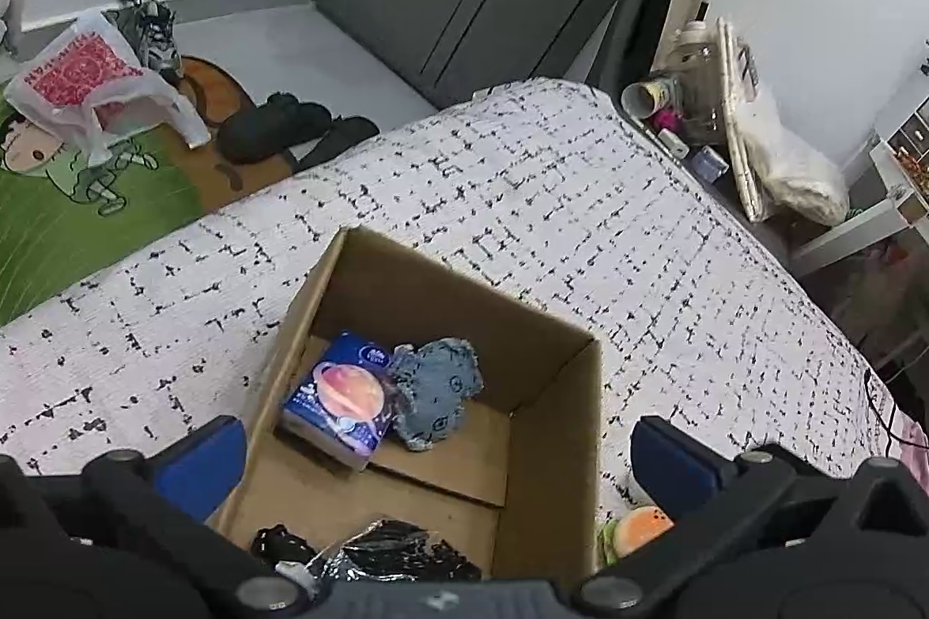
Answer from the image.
Q: Is the blue tissue pack at (x=338, y=408) small enough across to fit a 70 millimetres opening? Answer in JSON.
A: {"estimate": true}
Q: What distance is the white plastic bag at (x=84, y=90) from the camera at? Give it in mm. Answer in JSON.
A: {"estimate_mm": 829}
Q: Based on this photo, what's the distance between the white plastic bag at (x=84, y=90) and the cardboard box at (x=506, y=490)? Give it in mm. Answer in JSON.
A: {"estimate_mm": 929}
